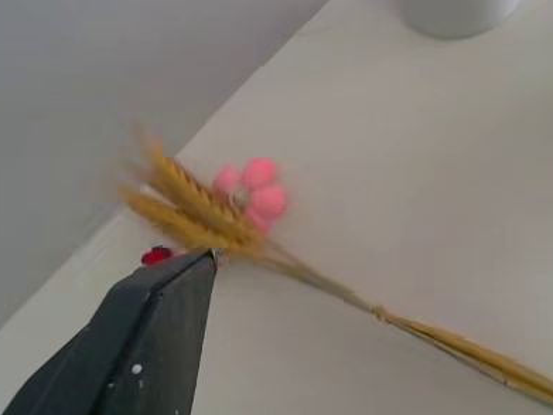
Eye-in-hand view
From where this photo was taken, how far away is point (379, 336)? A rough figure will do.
Looks like 0.24 m.
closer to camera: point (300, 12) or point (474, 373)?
Point (474, 373) sits closer.
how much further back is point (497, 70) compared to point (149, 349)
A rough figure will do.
That's about 0.23 m.
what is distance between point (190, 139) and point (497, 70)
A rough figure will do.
The distance is about 0.19 m.
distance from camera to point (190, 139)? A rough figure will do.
Close to 0.36 m.
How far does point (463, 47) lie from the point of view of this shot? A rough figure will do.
The depth is 0.32 m.
